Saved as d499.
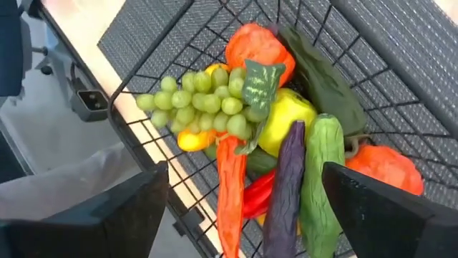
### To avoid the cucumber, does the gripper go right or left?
Left.

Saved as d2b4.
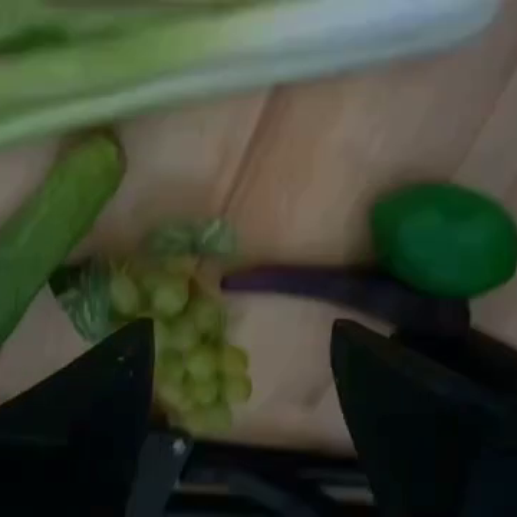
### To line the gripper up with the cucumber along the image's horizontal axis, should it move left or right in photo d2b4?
Left.

